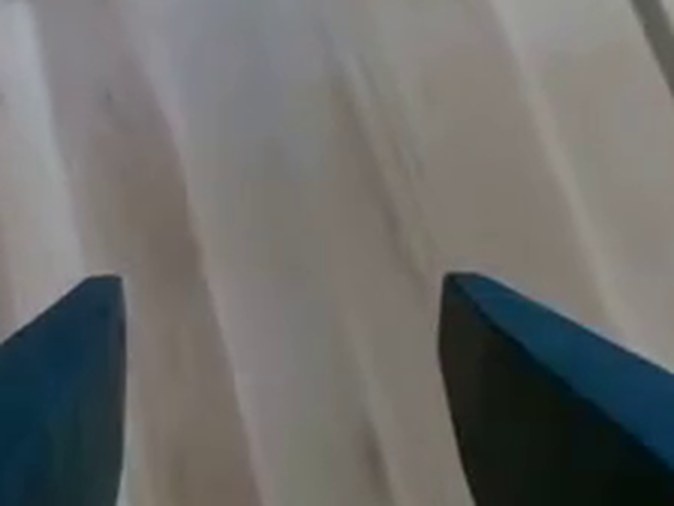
lens-to-pixel [546, 269] distance (millimetres) = 365
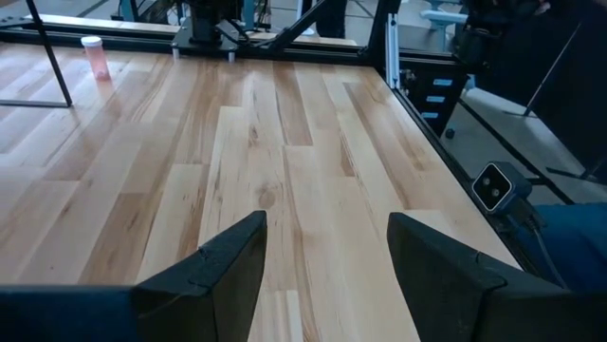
lens-to-pixel [140, 204] distance (millimetres) = 309
